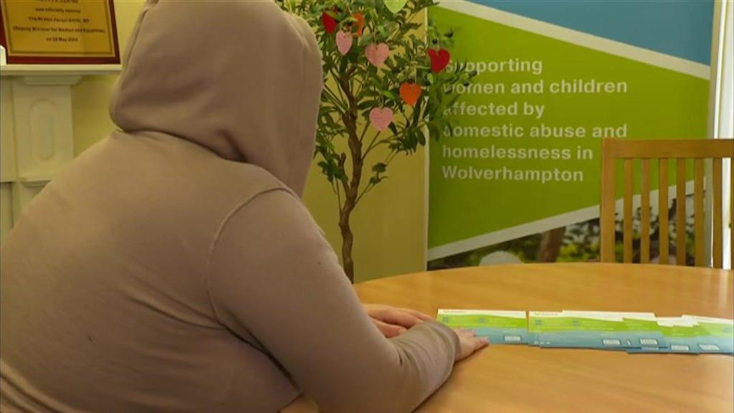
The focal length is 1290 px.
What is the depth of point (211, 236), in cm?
177.6
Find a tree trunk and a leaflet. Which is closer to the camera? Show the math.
Tree trunk: at (354, 179), depth: about 409.1 cm
Leaflet: at (489, 324), depth: about 237.2 cm
Depths: 237.2 < 409.1
Closer to the camera: leaflet
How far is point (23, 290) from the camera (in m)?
1.866
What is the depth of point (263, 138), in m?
1.878
